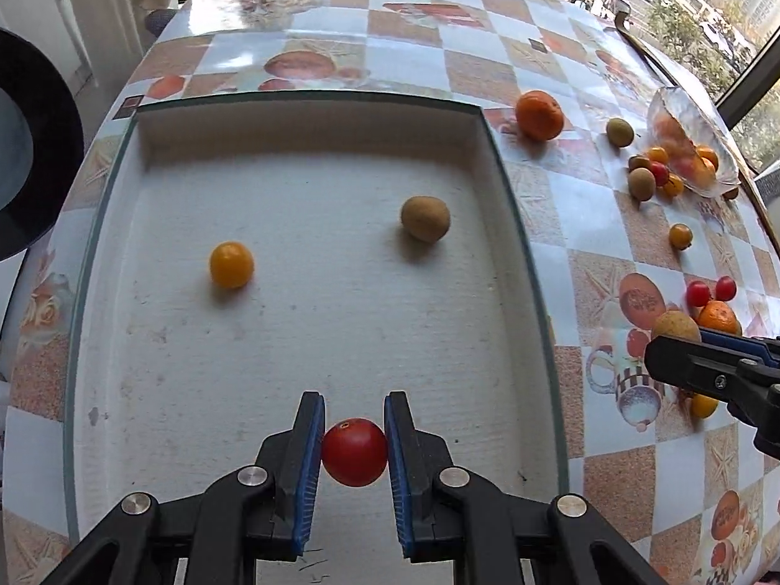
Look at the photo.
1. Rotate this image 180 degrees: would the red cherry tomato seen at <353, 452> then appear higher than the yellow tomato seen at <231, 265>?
yes
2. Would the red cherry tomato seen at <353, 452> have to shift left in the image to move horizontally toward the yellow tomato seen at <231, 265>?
yes
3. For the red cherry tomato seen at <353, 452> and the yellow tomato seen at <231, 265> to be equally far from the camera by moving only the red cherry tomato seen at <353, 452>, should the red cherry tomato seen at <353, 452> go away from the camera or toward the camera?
away from the camera
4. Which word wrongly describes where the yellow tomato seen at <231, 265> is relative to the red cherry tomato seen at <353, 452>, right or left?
right
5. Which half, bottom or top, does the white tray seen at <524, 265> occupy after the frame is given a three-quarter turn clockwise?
top
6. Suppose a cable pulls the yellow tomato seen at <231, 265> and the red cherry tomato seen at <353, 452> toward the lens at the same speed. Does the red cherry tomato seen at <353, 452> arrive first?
yes
